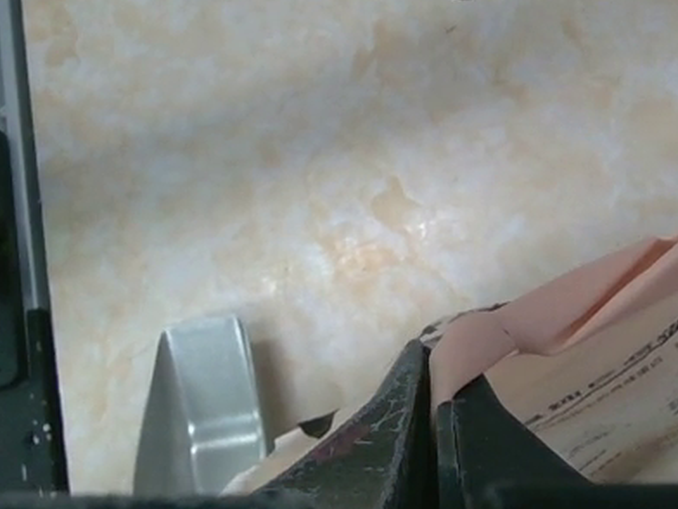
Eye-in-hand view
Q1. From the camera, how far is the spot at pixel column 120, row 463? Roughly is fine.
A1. The camera is 0.49 m from the spot at pixel column 120, row 463.

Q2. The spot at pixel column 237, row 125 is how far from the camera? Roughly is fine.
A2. Close to 0.54 m.

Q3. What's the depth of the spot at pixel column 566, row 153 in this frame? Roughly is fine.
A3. The depth is 0.46 m.

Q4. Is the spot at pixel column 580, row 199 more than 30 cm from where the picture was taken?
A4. yep

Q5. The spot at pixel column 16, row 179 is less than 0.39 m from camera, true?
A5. nope

